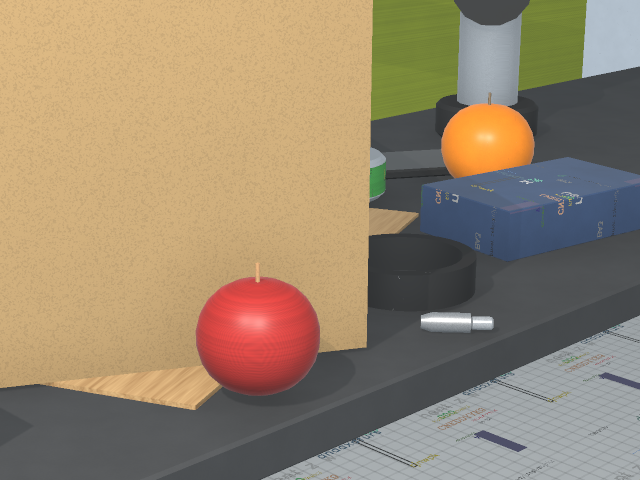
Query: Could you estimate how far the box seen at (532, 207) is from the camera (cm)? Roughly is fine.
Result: ~96 cm.
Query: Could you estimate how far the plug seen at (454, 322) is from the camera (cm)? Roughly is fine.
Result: ~82 cm.
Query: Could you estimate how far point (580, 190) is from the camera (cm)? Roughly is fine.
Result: ~101 cm.
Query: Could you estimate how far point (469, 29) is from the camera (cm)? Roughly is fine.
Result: ~132 cm.
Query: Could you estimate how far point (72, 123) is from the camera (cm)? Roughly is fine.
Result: ~70 cm.
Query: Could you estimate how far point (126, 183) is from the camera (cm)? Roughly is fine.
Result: ~72 cm.
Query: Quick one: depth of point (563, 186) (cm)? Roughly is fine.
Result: ~102 cm.
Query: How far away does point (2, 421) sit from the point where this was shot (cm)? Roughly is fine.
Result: ~69 cm.
